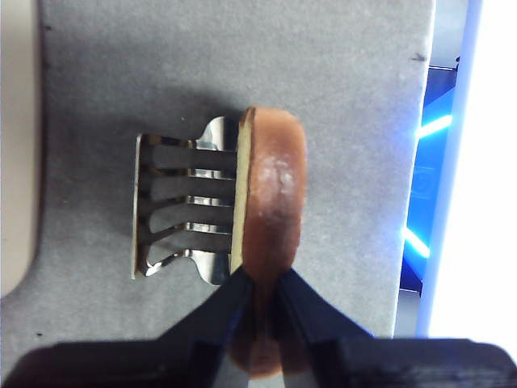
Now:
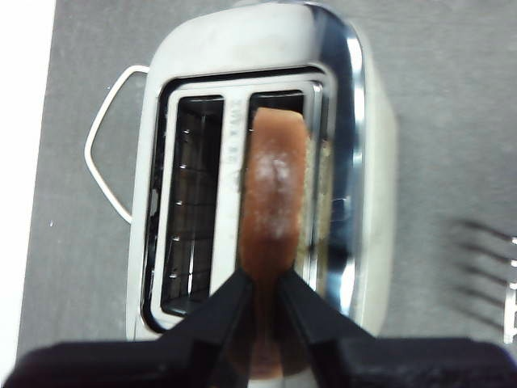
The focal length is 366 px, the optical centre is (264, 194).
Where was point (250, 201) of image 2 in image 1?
moved
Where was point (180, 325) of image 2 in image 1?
on the gripper
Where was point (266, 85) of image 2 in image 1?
out of view
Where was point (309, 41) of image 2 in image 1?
out of view
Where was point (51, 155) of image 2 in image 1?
out of view
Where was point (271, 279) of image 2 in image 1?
on the gripper
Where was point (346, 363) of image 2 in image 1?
on the gripper
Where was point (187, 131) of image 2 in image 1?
out of view
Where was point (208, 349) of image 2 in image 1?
on the gripper
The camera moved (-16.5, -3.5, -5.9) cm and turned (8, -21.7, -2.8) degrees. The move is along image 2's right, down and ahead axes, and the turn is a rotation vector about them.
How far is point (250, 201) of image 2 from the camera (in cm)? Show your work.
In image 1: it moved, so can't triangulate
Estimated depth: about 10.4 cm
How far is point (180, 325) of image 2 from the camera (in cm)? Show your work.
In image 1: it moves with the camera, so can't triangulate
Estimated depth: about 8.6 cm
